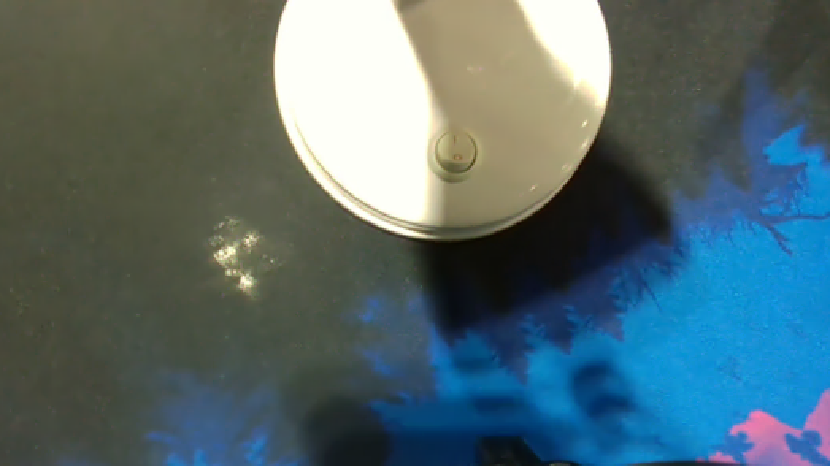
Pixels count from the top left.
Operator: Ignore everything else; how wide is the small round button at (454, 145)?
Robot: Roughly 1.7 cm
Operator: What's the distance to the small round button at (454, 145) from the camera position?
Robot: Roughly 28.8 cm
